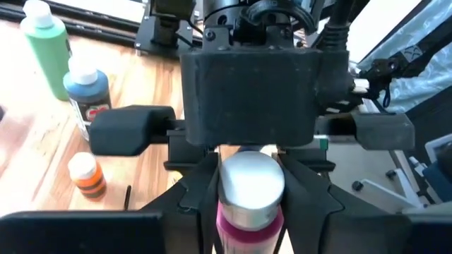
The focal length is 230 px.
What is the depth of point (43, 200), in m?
0.32
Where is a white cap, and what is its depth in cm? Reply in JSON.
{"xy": [43, 21], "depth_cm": 30.0}
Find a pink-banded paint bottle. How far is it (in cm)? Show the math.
Location: (250, 219)
Opposite edges: (219, 202), (278, 203)
Apparent size = sqrt((278 - 219)**2 + (203 - 202)**2) = 59 px
True size ~ 2.3 cm
Distance from the camera = focal length * true size / apparent size = 230 * 2.3 / 59 = 9.0 cm
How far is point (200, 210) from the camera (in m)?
0.06
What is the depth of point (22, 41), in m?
0.45
